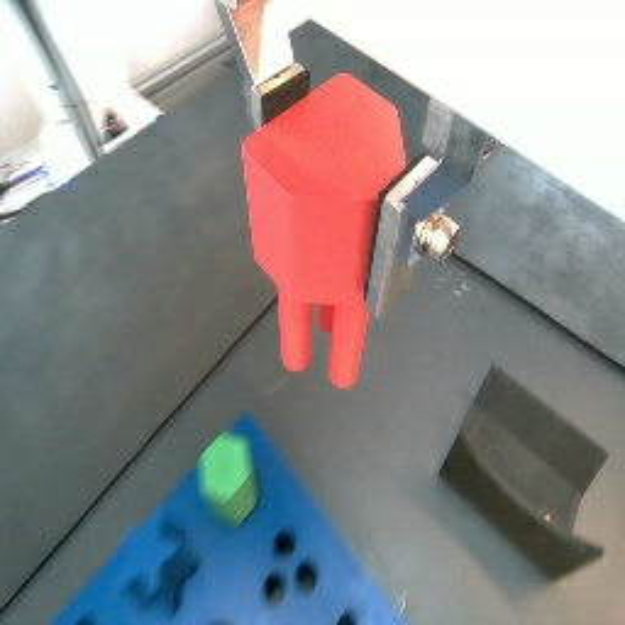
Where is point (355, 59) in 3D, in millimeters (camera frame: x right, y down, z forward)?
(75, -285, 565)

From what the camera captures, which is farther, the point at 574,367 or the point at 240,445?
the point at 574,367

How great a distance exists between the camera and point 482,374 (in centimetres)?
45.1

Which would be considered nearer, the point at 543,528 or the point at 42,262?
the point at 543,528

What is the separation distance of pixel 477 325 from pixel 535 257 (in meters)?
0.10

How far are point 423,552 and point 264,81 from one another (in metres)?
0.35

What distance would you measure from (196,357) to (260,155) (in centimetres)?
33.5

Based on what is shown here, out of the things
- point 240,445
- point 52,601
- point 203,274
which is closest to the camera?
point 240,445

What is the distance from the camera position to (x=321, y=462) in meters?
0.40

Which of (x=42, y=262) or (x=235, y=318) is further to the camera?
(x=235, y=318)

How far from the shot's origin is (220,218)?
455 millimetres

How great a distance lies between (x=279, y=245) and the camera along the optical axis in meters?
0.14

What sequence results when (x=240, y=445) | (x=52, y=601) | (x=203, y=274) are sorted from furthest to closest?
(x=203, y=274), (x=52, y=601), (x=240, y=445)

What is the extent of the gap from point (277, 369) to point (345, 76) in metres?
0.33

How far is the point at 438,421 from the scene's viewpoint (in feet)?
1.39

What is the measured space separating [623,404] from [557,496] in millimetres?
137

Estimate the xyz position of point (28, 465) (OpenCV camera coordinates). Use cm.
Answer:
(-25.6, 10.4, 34.9)

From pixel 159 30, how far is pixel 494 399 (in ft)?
2.72

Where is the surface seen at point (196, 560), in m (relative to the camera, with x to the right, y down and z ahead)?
(-0.089, 0.152, 0.313)

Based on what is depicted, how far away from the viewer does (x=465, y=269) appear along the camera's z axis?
530 millimetres

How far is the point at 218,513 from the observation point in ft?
1.04

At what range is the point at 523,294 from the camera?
1.612 feet

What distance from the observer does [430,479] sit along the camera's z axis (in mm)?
394
